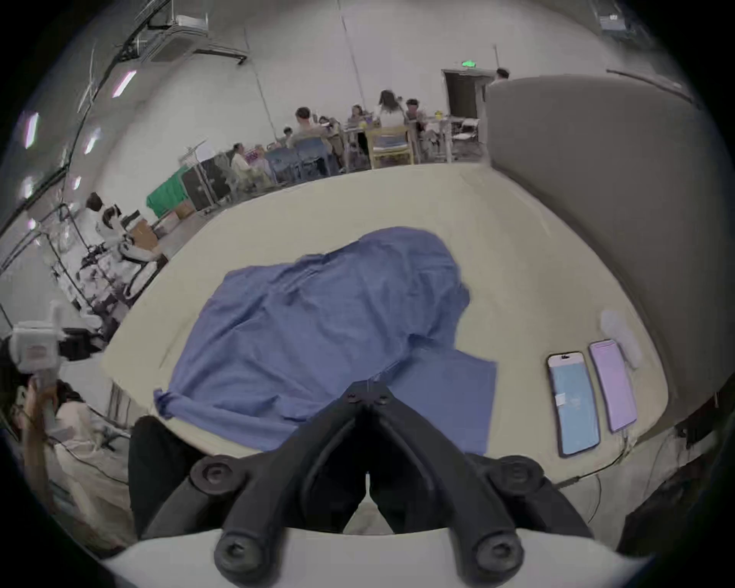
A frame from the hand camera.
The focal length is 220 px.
So how far is the shirt at <317, 329> from the point at <512, 164>? Tell me briefly.
109.6 cm or so.
please estimate depth for the shirt at <317, 329>
Tell me briefly.
Close to 38.5 cm.
How far away does the point at <307, 186> sit from the point where this was shot? Tell me briefly.
Estimated at 124.4 cm.
Find which of the point at <422, 209> and the point at <276, 268> lies farther from the camera. Tell me briefly.
My answer is the point at <422, 209>.
what is distance of the point at <512, 164> to the camera
Tell me briefly.
Maybe 76.1 cm.
Which is nearer in depth, the point at <372, 207> or the point at <232, 357>? Tell me briefly.
Should be the point at <232, 357>.
The point at <458, 275> closer than 20 cm to the lens?
No
How far off is the point at <307, 186> from the point at <458, 275>? Tell me briefly.
Just about 118.8 cm.
